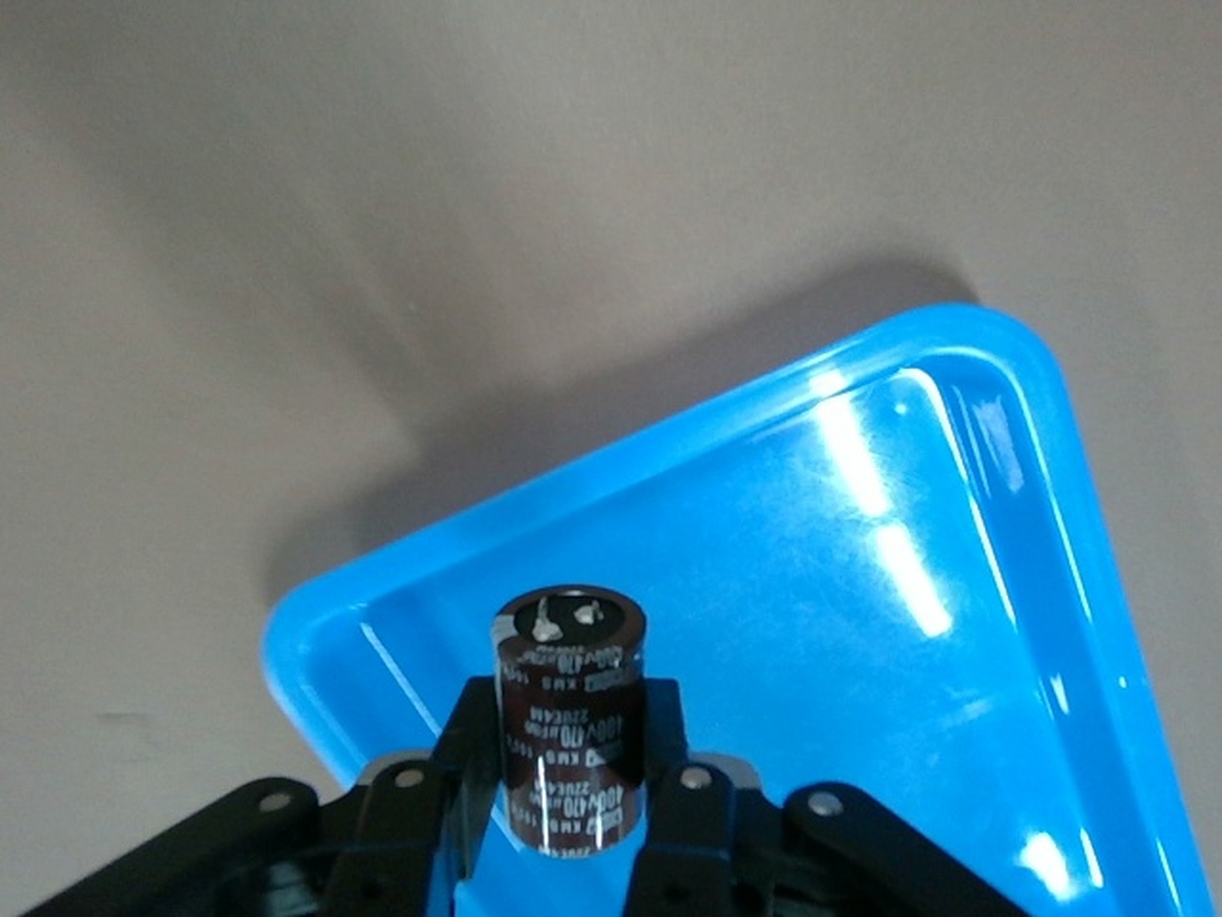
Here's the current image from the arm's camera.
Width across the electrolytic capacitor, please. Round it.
0.03 meters

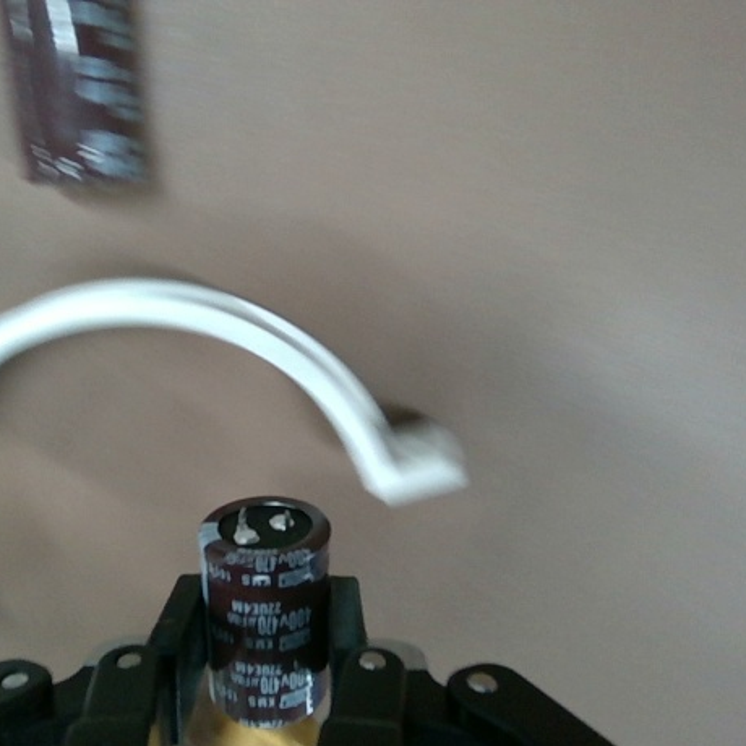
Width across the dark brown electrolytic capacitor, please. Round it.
0.03 meters

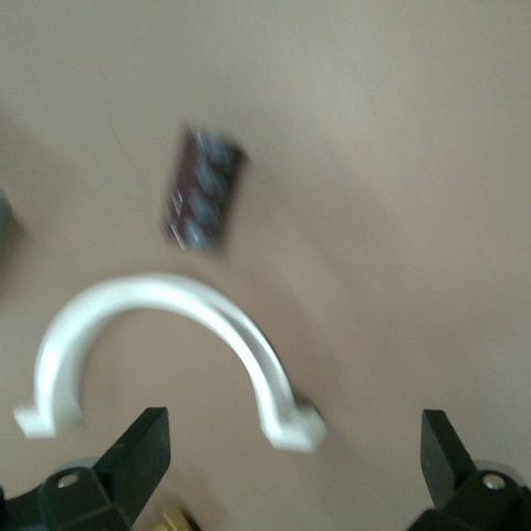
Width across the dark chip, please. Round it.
0.03 meters

